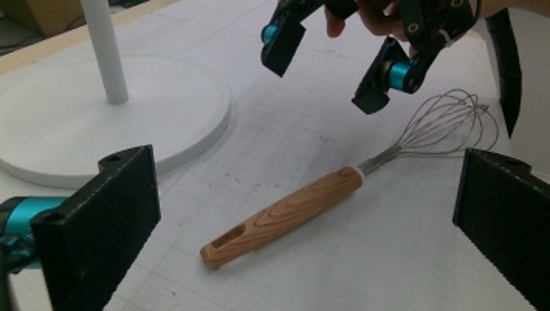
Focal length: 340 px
Is it the case that point x=50, y=273 is closer to the camera than the shared whisk at x=347, y=183?
A. No
B. Yes
Answer:
B
What is the distance between point x=288, y=144 and the shared whisk at x=347, y=183, measured point to point?
A. 3.0 inches
B. 0.8 inches
C. 1.5 inches
D. 6.0 inches
Answer:
A
does the camera sit more than 7 inches from point x=240, y=105
A. Yes
B. No
Answer:
A
Distance between point x=50, y=273 and point x=442, y=187 please
A. 5.8 inches
B. 10.4 inches
C. 18.7 inches
Answer:
B
Let me know the depth of point x=93, y=56.
A. 15.8 inches
B. 30.2 inches
C. 57.8 inches
Answer:
A
Point x=262, y=229 — depth?
A. 12.7 inches
B. 7.9 inches
Answer:
B
What distance separates point x=168, y=177 from the camera?
A. 16.2 inches
B. 9.9 inches
Answer:
B
